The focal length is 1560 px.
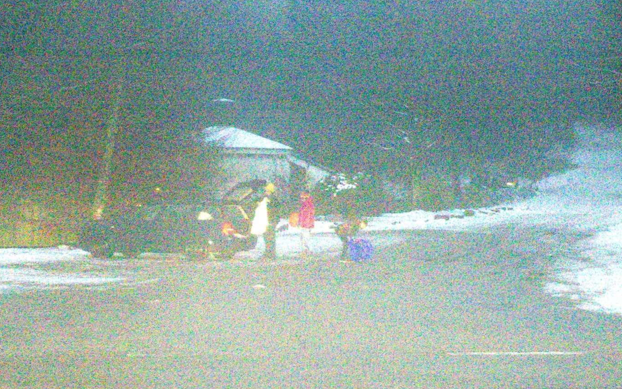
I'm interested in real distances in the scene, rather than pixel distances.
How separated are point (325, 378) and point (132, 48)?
1169 inches

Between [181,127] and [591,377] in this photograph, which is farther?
[181,127]

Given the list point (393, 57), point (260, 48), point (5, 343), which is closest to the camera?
point (5, 343)

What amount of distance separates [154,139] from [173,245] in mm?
6015

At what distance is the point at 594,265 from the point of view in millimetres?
34698

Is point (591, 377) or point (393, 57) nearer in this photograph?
point (591, 377)

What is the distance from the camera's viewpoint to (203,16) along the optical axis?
41685 mm

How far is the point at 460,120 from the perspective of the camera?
68813mm

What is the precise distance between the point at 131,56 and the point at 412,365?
890 inches

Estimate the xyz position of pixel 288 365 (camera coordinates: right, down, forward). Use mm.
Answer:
(-203, 1506, 13859)

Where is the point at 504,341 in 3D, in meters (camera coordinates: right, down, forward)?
(2.05, 1.55, 16.52)

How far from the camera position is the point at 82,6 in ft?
120

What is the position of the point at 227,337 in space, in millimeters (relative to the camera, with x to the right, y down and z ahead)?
(-887, 1505, 16501)

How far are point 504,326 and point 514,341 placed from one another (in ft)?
7.26

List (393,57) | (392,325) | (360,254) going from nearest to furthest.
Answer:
(392,325), (360,254), (393,57)

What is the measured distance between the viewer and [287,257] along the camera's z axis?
119ft

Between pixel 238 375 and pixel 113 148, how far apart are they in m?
29.5

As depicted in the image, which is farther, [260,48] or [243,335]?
[260,48]

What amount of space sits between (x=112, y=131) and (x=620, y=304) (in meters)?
20.2

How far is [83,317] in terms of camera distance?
19.2m

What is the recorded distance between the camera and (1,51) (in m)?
37.6

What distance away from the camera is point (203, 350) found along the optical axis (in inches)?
597

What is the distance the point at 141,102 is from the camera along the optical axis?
42.3 metres
